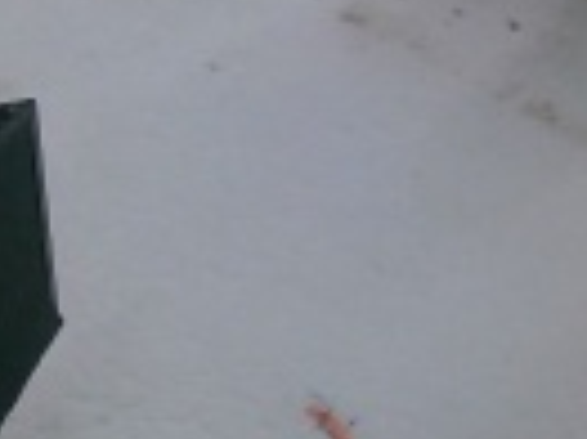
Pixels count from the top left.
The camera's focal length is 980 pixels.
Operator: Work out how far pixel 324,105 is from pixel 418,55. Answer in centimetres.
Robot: About 2.9 cm apart.
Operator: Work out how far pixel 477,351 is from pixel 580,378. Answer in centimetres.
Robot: About 1.8 cm apart.
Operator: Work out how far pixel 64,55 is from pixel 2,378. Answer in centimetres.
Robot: About 14.2 cm apart.
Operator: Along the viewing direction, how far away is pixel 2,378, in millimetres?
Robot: Looks like 93 mm.
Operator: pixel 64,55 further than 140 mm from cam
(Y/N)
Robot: Y
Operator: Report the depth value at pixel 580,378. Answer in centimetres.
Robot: About 16.9 cm.
